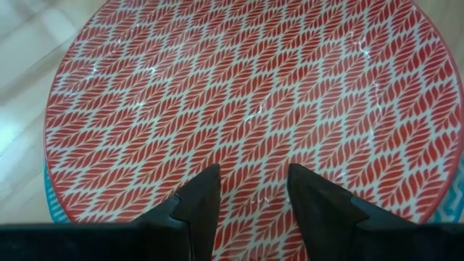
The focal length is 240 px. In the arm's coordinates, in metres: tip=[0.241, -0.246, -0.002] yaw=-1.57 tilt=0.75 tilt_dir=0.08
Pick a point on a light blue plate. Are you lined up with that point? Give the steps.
Light blue plate: at (446, 214)
Where the gripper would land if lowered vertically: (255, 178)
Gap right in the image ≈ 0.085 m
Gap up in the image ≈ -0.018 m
Image right, in the arm's axes = (cos(yaw), sin(yaw)) = (cos(-1.57), sin(-1.57)) = (0.001, -1.000)
Image up, in the arm's axes = (-sin(yaw), cos(yaw)) = (1.000, 0.001)
Move = gap right * image right + gap up * image up = 0.085 * (0.001, -1.000) + (-0.018) * (1.000, 0.001) = (-0.018, -0.085) m
New position = tip + move = (0.241, -0.246) + (-0.018, -0.085) = (0.223, -0.331) m
Distance to move = sqrt((-0.018)^2 + (-0.085)^2) = 0.087 m
Lined up (within 0.02 m)? 0.087 >= 0.02, so no
